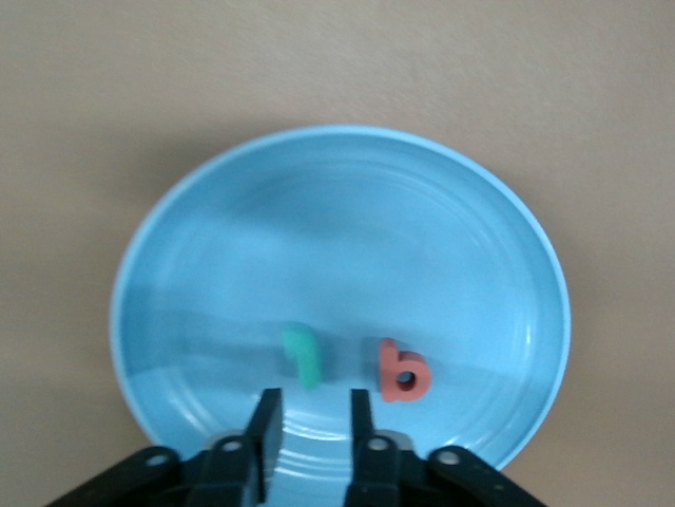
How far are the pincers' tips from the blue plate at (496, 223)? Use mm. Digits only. 109
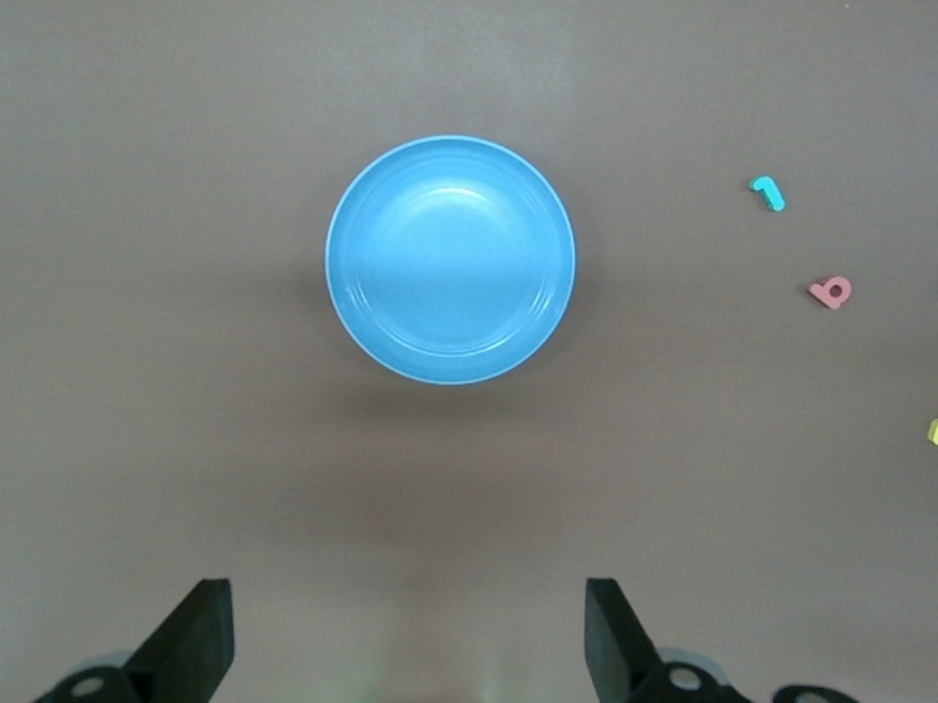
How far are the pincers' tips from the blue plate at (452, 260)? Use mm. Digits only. 360
